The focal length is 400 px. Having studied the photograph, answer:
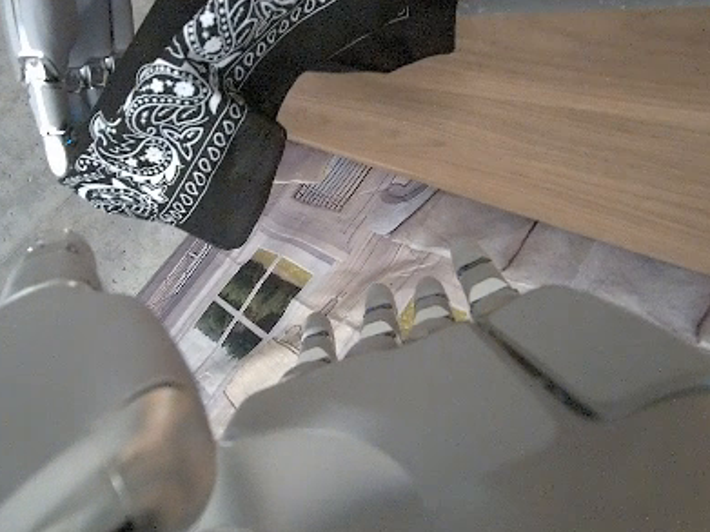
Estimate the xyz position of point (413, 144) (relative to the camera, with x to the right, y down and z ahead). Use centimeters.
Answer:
(8.3, -16.8, 62.0)

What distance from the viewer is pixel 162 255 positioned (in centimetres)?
93.7

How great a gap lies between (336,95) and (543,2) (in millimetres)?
348

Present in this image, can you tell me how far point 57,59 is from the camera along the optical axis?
229mm

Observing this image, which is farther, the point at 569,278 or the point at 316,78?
the point at 316,78

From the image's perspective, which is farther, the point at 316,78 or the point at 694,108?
the point at 316,78

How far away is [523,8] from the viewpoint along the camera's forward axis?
382 millimetres

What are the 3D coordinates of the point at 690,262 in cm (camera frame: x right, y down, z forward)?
(33.7, -0.4, 46.7)

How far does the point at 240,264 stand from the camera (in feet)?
2.515

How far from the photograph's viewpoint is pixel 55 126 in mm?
239

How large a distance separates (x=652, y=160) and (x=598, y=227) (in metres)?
0.110

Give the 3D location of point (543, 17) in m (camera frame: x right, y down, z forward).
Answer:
(0.162, -0.202, 0.378)

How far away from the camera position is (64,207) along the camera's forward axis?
746 millimetres

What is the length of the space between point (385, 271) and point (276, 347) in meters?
0.196

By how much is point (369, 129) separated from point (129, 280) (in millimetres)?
651

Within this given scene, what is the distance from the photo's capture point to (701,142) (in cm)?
37.7

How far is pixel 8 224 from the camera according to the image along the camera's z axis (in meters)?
0.686

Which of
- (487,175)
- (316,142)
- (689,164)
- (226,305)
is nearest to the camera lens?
(689,164)

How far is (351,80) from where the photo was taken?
0.607 meters

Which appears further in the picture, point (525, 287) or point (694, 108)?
point (525, 287)

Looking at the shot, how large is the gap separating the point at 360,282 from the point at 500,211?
0.722 ft

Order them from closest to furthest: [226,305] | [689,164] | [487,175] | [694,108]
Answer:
[694,108], [689,164], [487,175], [226,305]

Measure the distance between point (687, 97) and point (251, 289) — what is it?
1.959 ft
